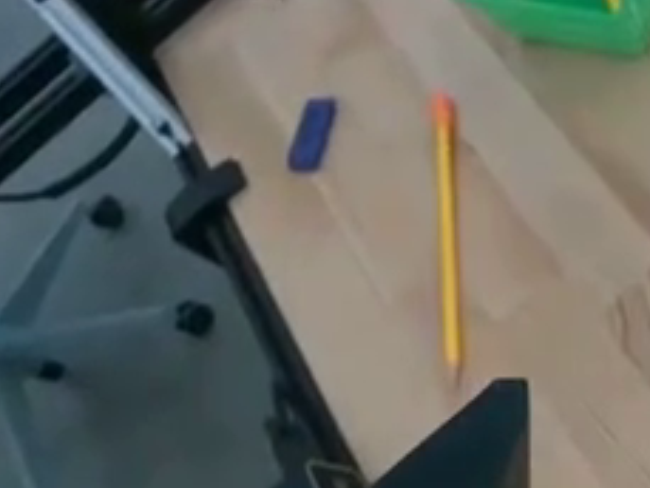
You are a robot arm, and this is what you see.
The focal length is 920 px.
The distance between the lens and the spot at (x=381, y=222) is 21.8 inches.
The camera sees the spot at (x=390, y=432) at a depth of 19.4 inches.
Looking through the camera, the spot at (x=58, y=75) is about 30.6 inches away.
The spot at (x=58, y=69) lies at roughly 30.7 inches from the camera.
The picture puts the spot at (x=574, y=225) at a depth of 18.7 inches.
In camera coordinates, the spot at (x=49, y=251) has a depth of 79.4 inches.
